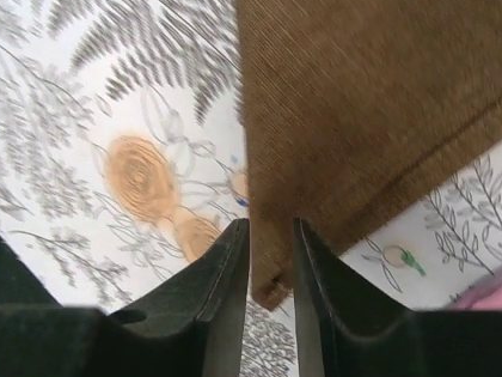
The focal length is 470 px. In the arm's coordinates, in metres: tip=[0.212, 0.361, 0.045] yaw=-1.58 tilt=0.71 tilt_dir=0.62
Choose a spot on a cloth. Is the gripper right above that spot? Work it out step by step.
Cloth: at (418, 11)
Going straight down, the gripper lands at: (300, 204)
Error right in the image ~ 0.036 m
Error up in the image ~ 0.065 m
Image right, in the arm's axes = (cos(yaw), sin(yaw)) = (cos(-1.58), sin(-1.58)) = (-0.009, -1.000)
Image up, in the arm's axes = (-sin(yaw), cos(yaw)) = (1.000, -0.009)
Move = error right * image right + error up * image up = 0.036 * (-0.009, -1.000) + 0.065 * (1.000, -0.009) = (0.065, -0.037) m
Target = tip + move = (0.212, 0.361) + (0.065, -0.037) = (0.277, 0.324) m
Distance to move = sqrt(0.065**2 + (-0.037)**2) = 0.075 m
Lined up (within 0.02 m)? 0.075 >= 0.02, so no
